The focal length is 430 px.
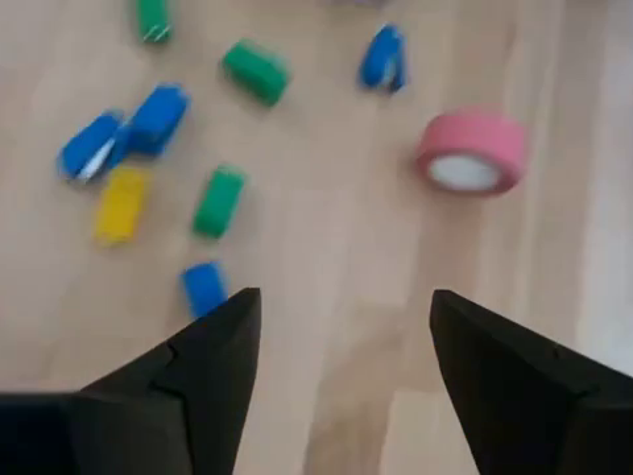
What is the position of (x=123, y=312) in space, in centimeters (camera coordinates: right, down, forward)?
(-9.9, 3.8, 21.8)

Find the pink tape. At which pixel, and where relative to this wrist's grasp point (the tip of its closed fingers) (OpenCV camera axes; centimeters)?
[472,149], offset (7.5, -6.6, 12.3)

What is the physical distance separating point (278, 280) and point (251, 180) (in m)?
0.060

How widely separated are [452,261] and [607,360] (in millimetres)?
151

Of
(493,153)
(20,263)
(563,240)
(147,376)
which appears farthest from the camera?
(563,240)

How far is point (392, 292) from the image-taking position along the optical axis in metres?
0.269

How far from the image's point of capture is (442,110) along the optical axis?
300mm

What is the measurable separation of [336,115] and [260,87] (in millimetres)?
54

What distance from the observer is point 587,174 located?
1.105ft

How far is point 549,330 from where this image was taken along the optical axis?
0.305 m

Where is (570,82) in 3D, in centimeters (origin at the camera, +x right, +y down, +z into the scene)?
(20.4, -12.5, 34.4)

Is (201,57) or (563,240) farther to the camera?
(563,240)

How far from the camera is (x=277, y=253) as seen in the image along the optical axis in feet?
0.815

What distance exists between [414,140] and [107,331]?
0.719ft

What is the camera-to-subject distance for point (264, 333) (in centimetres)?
24.0

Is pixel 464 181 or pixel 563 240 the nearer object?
pixel 464 181

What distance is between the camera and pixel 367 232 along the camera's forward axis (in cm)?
26.9

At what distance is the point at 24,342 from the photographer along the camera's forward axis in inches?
7.94
